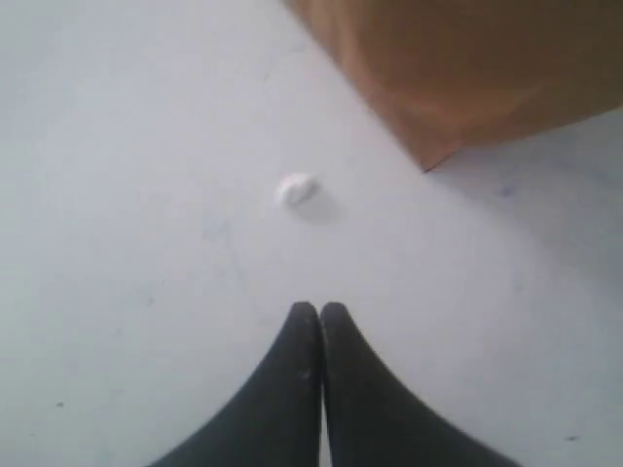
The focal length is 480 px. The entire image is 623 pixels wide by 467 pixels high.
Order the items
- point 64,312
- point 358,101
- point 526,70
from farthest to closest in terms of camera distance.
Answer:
point 358,101
point 64,312
point 526,70

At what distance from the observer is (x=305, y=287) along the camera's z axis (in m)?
0.321

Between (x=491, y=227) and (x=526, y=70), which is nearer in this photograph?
(x=526, y=70)

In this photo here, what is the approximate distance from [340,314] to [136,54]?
11.93 inches

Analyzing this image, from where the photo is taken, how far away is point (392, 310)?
322 mm

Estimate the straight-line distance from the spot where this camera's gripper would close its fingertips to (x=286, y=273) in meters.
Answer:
0.202

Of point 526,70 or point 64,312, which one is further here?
point 64,312

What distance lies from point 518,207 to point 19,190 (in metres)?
0.342

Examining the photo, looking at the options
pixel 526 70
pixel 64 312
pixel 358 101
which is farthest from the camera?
pixel 358 101

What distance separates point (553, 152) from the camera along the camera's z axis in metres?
0.360

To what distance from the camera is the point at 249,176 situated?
33.4 centimetres

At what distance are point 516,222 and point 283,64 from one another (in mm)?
204

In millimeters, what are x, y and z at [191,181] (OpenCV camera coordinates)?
(-82, -22, 330)

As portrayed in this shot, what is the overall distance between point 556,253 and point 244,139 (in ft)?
0.770

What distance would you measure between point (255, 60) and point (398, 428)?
32.6 centimetres

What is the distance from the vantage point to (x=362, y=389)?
0.079 metres

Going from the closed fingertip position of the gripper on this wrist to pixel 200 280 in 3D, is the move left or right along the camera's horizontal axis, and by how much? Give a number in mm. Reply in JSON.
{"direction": "left", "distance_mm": 74}

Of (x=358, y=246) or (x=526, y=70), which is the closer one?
(x=526, y=70)

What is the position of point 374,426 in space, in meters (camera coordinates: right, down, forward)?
(0.009, 0.030, 0.068)

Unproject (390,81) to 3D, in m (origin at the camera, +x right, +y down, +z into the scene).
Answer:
(0.049, -0.081, 0.296)

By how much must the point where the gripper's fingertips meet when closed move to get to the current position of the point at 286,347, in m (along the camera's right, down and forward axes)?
(-0.006, -0.007, -0.026)

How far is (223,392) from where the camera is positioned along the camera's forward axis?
0.992 ft

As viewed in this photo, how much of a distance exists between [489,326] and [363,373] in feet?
0.888

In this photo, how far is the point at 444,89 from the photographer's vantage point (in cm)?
26.1

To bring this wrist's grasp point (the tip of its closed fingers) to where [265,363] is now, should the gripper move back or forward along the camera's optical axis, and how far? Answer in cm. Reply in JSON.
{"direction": "back", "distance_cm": 3.1}

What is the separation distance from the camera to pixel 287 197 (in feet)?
1.079

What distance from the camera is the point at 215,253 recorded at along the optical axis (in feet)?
1.051
